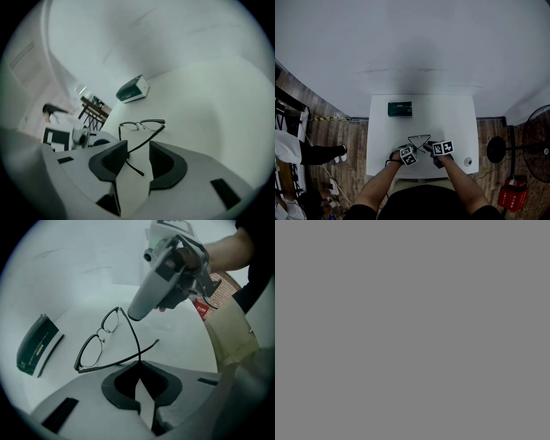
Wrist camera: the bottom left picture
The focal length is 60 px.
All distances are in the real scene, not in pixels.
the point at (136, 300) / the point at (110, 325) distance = 12 cm
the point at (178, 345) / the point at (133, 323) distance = 13 cm
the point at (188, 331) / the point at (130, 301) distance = 24 cm
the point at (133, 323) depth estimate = 18 cm
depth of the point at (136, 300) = 8 cm
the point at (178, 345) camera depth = 14 cm
